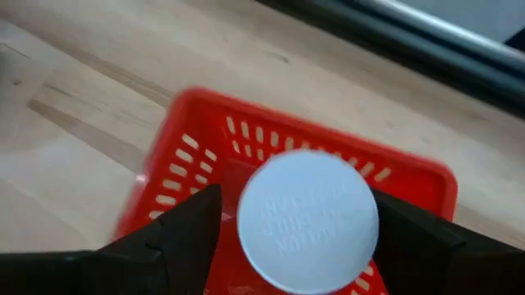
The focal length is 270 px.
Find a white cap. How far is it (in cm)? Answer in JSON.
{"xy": [308, 221], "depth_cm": 8.2}
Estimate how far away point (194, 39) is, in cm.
17.9
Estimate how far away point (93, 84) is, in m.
0.175
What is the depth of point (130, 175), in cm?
15.9
